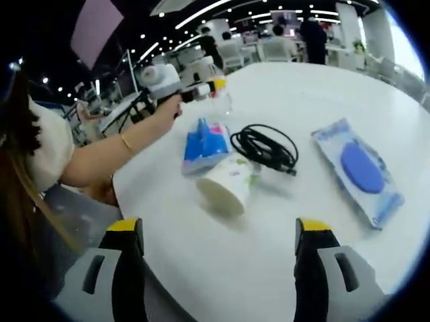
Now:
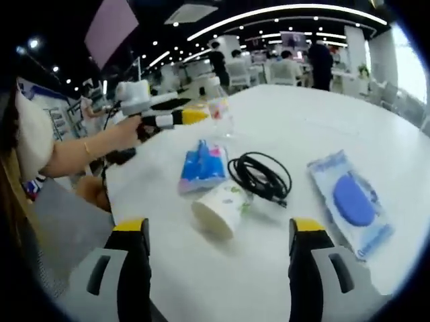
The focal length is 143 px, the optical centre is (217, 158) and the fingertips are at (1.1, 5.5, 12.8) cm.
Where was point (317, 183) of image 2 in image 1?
[323, 151]
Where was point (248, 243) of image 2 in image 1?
[259, 216]
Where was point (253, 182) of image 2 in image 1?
[259, 151]
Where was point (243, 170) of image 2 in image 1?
[247, 141]
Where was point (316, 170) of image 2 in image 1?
[320, 138]
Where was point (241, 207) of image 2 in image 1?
[249, 178]
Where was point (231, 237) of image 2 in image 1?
[241, 211]
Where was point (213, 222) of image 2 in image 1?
[220, 197]
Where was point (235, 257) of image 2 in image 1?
[245, 233]
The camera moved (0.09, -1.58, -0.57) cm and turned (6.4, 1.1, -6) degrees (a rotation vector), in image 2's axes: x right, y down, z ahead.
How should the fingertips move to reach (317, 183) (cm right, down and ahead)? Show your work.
Same point in image 1: (323, 151)
Lens distortion: too large to triangulate
Depth by eye ~ 19.9 cm
Right of the camera ~ 17.1 cm
Down from the camera ~ 4.3 cm
Offset = (right, down, depth) - fingertips = (17.1, 4.3, 19.9) - (1.1, 5.5, 12.8) = (16.0, -1.2, 7.1) cm
Would closing now pinch that exact spot? no
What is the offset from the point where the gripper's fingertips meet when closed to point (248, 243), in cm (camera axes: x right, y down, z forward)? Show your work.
Same point in image 1: (259, 216)
Lens distortion: too large to triangulate
Depth by eye ~ 16.9 cm
Right of the camera ~ 4.2 cm
Down from the camera ~ 11.8 cm
Offset = (right, down, depth) - fingertips = (4.2, 11.8, 16.9) - (1.1, 5.5, 12.8) = (3.1, 6.3, 4.1) cm
Would closing now pinch that exact spot? no
